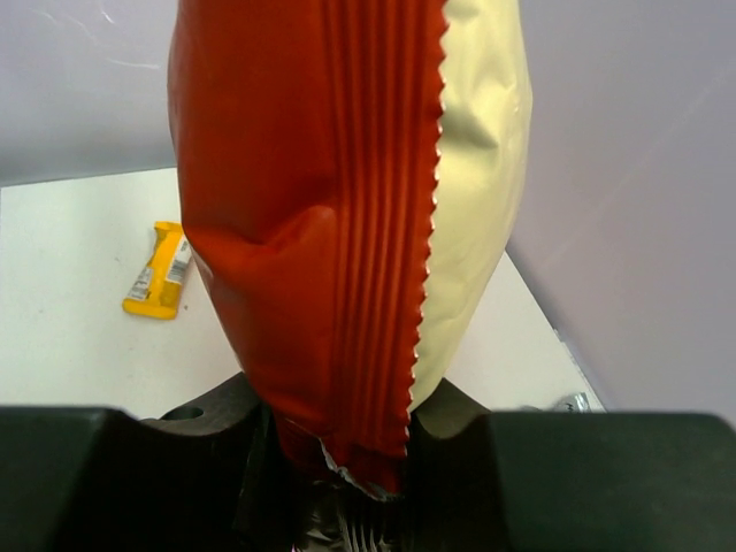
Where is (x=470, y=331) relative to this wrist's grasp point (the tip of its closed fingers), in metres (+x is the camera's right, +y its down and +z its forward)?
(0.152, 0.053, 0.490)

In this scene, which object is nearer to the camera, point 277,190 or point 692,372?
point 277,190

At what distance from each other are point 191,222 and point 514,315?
2.126 feet

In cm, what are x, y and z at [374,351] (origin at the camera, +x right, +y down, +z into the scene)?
(0.1, 1.0, 6.8)

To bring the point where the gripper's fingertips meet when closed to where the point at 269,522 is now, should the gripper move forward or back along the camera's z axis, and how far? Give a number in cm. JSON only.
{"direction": "back", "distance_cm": 6.8}

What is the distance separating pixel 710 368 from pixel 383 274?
55.5cm

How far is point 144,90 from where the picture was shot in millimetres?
626

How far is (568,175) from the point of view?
0.598 m

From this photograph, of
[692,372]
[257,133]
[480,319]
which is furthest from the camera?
[480,319]

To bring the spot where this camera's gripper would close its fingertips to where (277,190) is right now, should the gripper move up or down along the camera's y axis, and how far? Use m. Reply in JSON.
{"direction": "up", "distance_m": 0.030}

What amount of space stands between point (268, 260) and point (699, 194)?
526 mm

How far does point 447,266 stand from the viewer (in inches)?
2.73

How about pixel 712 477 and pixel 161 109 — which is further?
pixel 161 109

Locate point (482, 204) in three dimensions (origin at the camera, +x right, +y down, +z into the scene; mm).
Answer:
(17, -12, 69)

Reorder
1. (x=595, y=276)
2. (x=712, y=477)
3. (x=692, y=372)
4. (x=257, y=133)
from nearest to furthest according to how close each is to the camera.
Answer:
(x=712, y=477), (x=257, y=133), (x=692, y=372), (x=595, y=276)

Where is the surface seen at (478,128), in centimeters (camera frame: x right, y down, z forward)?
(1.5, -2.2, 6.3)

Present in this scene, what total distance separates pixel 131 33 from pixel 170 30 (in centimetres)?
4.7

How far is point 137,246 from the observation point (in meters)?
0.614

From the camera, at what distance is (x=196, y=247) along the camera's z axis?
73mm

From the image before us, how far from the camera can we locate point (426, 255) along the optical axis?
6.4cm

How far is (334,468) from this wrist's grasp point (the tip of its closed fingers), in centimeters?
7.1

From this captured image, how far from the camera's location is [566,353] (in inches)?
25.55

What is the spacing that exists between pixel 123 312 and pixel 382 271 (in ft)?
1.918

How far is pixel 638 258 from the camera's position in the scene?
20.75 inches

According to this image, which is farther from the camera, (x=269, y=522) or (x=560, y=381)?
(x=560, y=381)

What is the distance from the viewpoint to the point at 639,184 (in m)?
0.507

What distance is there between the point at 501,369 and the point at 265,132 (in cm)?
60.4
